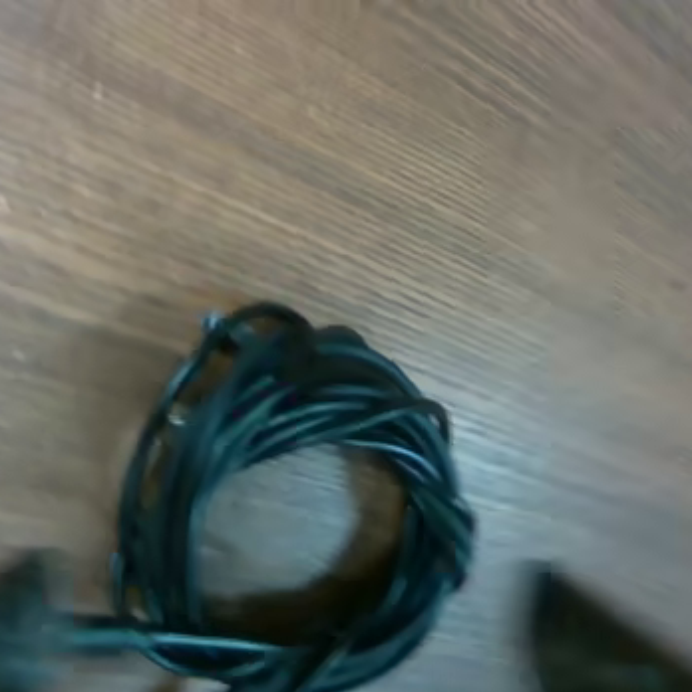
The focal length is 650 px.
### Is the gap between the fingertips and the coil located at (293,500) smaller than 3.5 cm? Reply YES or NO.
NO

